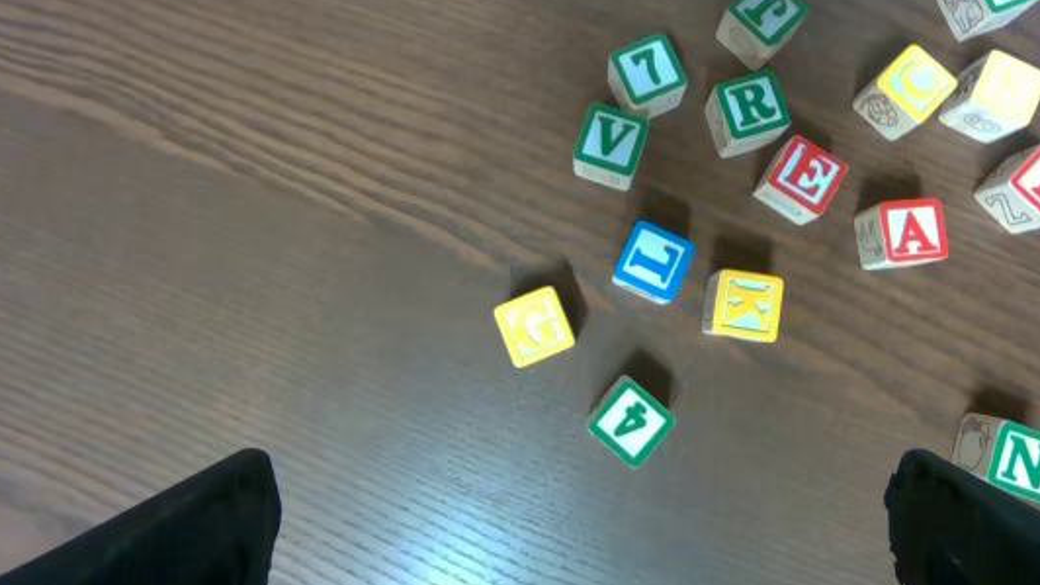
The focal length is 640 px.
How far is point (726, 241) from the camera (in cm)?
32.8
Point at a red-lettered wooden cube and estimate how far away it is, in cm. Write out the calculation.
Pixel: (800, 182)
Opposite edges: (781, 214), (821, 149)
Span in pixels = √((821 - 781)² + (214 - 149)²) = 76 px
Real span ≈ 3.6 cm
Depth = focal length · real span / span in pixels = 640 · 3.6 / 76 = 30.3 cm
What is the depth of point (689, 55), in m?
0.34
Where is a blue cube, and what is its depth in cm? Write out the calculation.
Pixel: (657, 255)
Opposite edges: (623, 249), (684, 277)
Span in pixels = √((684 - 623)² + (277 - 249)²) = 67 px
Real span ≈ 3.1 cm
Depth = focal length · real span / span in pixels = 640 · 3.1 / 67 = 29.6 cm
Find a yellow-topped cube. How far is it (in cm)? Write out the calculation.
Pixel: (906, 94)
Opposite edges: (884, 72), (928, 117)
Span in pixels = √((928 - 884)² + (117 - 72)²) = 63 px
Real span ≈ 3.0 cm
Depth = focal length · real span / span in pixels = 640 · 3.0 / 63 = 30.5 cm
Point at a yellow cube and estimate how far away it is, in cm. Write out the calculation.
Pixel: (530, 319)
Opposite edges: (521, 296), (546, 357)
Span in pixels = √((546 - 521)² + (357 - 296)²) = 66 px
Real span ≈ 3.1 cm
Depth = focal length · real span / span in pixels = 640 · 3.1 / 66 = 30.1 cm
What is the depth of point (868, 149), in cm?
33.2
